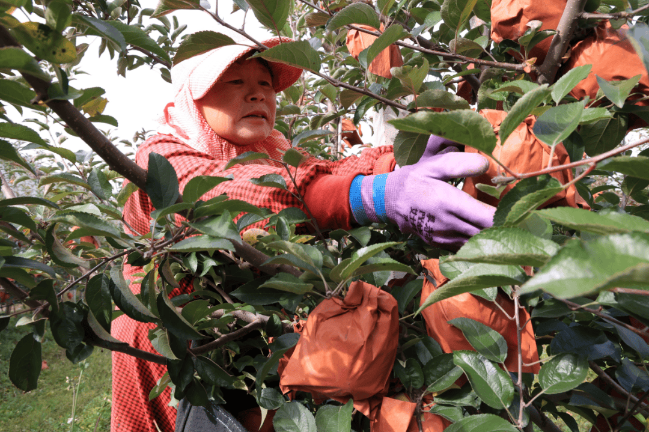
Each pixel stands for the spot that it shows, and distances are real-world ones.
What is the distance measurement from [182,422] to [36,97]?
2.25ft

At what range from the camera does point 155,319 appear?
0.60 meters

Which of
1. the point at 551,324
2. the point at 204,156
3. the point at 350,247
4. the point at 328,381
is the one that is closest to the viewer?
the point at 328,381

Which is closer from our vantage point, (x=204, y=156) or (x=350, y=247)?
(x=350, y=247)

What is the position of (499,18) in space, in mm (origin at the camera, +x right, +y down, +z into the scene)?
(349, -394, 803)

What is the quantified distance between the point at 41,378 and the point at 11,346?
1181 mm

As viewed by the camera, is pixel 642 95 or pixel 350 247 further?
pixel 350 247

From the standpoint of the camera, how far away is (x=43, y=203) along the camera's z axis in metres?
0.55

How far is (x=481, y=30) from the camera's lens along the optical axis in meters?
1.06

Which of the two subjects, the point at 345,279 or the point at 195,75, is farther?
the point at 195,75

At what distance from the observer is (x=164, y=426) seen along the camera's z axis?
3.69 feet

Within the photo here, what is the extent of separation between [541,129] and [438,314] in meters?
0.32

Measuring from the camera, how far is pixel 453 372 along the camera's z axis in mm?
605

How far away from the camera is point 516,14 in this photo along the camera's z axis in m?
0.77

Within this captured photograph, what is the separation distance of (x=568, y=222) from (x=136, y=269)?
111 cm

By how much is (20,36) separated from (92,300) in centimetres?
36

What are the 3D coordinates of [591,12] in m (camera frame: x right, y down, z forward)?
(0.49, -0.37, 0.73)

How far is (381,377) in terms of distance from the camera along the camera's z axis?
588 millimetres

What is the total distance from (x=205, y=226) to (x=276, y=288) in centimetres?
18

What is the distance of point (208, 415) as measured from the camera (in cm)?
77

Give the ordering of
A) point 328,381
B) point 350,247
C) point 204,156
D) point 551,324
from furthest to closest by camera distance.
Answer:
point 204,156
point 350,247
point 551,324
point 328,381

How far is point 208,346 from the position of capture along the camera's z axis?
2.42 ft

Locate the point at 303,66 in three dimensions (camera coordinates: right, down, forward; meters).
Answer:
(-0.04, -0.26, 0.70)
